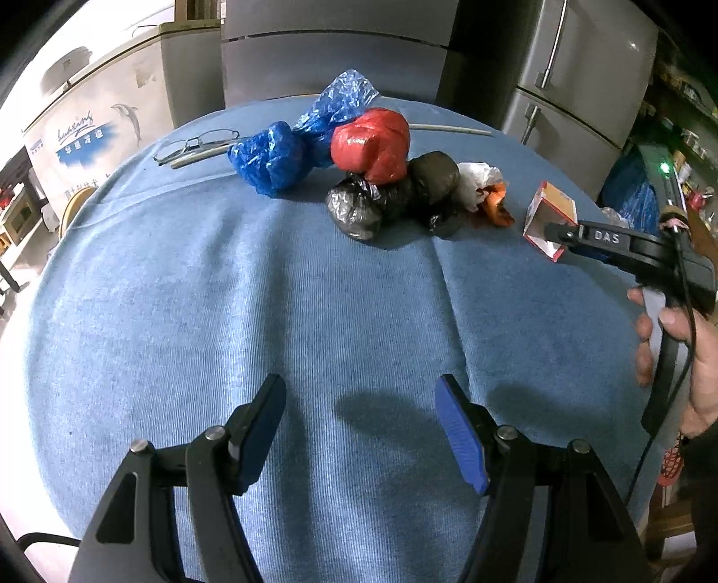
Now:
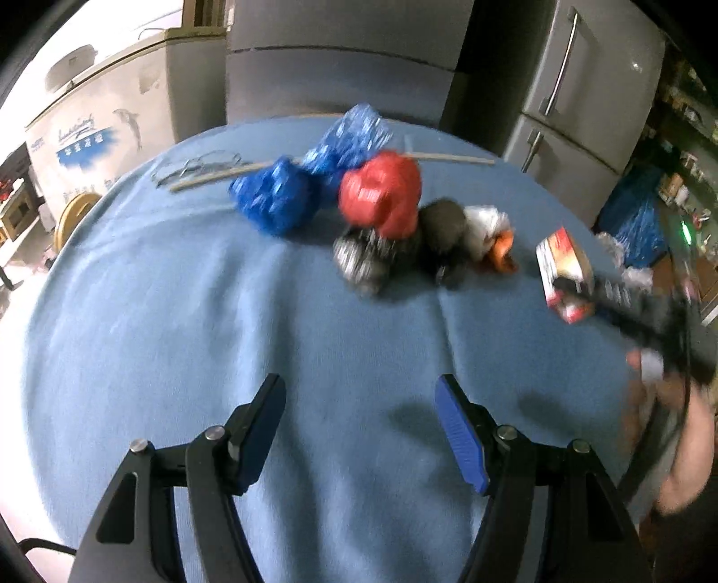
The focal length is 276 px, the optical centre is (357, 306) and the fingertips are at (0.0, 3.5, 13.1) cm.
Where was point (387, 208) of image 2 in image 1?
[375, 152]
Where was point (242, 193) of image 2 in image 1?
[239, 156]
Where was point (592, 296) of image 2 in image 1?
[581, 238]
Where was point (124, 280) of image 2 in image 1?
[126, 248]
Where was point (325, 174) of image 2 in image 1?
[317, 134]
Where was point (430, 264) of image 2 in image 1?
[423, 215]
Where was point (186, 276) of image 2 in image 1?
[185, 237]
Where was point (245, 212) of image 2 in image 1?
[242, 173]
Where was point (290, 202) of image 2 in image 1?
[284, 160]
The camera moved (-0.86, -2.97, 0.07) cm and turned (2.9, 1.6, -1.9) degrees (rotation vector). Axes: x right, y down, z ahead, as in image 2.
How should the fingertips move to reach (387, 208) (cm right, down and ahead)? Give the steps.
In image 1: (375, 152)
Lens distortion: too large to triangulate
Depth: about 16.1 cm
Right of the camera: about 1.8 cm
Down from the camera: about -6.0 cm
Offset = (right, down, depth) - fingertips = (1.8, -6.0, 16.1) - (0.0, 3.5, 13.1) = (1.8, -9.5, 3.0) cm
Is that point where the fingertips would close? no
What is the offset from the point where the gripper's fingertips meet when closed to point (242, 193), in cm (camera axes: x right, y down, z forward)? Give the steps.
In image 1: (239, 156)
Lens distortion: too large to triangulate
Depth: about 19.7 cm
Right of the camera: about -9.4 cm
Down from the camera: about -9.2 cm
Offset = (right, down, depth) - fingertips = (-9.4, -9.2, 19.7) - (0.0, 3.5, 13.1) = (-9.4, -12.7, 6.6) cm
Is that point where the fingertips would close? no
